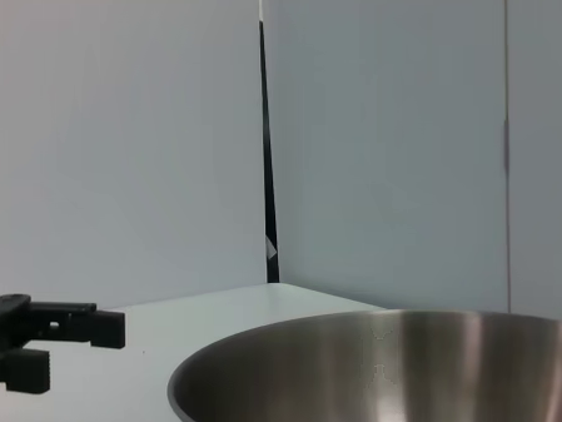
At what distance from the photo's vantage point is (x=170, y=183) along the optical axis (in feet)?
3.217

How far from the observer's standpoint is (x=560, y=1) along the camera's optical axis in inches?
25.65

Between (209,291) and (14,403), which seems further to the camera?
(209,291)

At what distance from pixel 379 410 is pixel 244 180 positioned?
24.20 inches

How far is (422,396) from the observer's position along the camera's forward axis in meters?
0.457

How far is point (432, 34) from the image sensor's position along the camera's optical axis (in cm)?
77.7

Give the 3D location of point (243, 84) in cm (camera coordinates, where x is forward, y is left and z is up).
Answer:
(102.4, 5.1, 17.0)

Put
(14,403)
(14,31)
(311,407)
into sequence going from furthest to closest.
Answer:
(14,31) → (14,403) → (311,407)

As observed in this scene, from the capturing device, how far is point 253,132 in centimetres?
104.0

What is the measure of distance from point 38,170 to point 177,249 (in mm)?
204

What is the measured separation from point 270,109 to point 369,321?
24.14 inches

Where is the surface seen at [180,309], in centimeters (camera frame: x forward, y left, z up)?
(94.6, 12.5, -12.4)

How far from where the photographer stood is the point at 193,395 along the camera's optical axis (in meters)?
0.386

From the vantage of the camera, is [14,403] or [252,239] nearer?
[14,403]

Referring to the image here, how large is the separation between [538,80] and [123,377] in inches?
18.07

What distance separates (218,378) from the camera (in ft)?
1.360

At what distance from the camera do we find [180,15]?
966 millimetres

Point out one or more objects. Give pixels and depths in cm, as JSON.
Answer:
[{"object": "bowl", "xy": [424, 418], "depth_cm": 45.3}]
